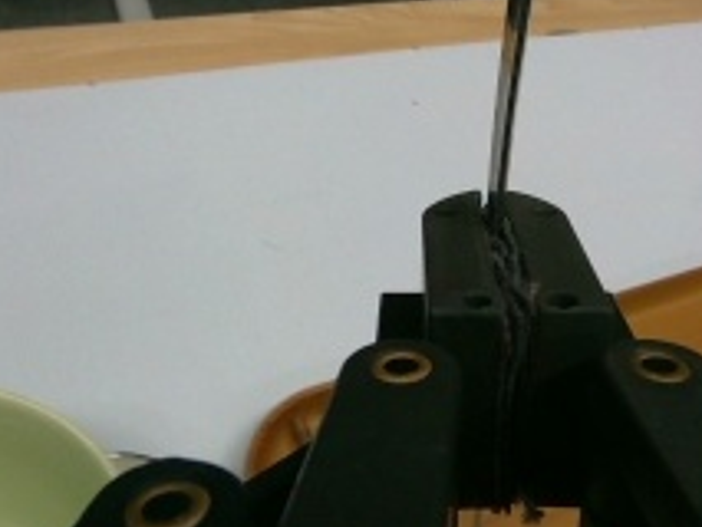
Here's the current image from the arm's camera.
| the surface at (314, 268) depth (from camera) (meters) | 0.32 |
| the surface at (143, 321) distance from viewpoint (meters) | 0.30 |
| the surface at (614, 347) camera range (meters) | 0.07 |
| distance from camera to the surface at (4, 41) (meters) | 0.45 |
